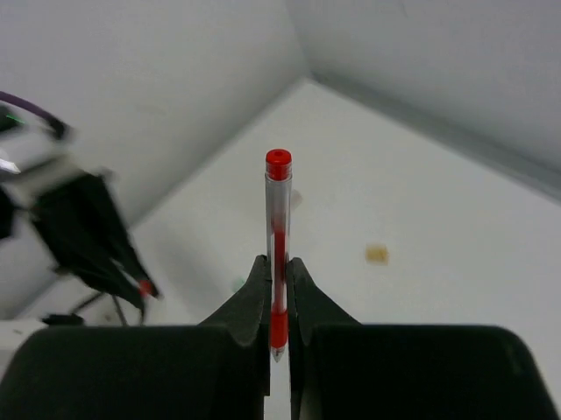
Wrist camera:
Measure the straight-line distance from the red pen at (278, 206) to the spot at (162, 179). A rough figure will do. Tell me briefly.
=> I get 890 mm.
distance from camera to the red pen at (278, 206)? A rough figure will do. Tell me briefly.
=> 120 mm from the camera.
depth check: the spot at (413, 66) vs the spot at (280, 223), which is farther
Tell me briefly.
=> The spot at (413, 66) is the farther one.
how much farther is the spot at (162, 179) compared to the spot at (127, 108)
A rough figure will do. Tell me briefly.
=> by 152 mm
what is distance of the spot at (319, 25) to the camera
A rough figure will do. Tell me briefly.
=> 829 mm, roughly.
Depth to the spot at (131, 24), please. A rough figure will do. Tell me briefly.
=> The camera is 703 mm from the spot at (131, 24).
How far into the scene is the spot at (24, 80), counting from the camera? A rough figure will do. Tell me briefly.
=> Its depth is about 651 mm.
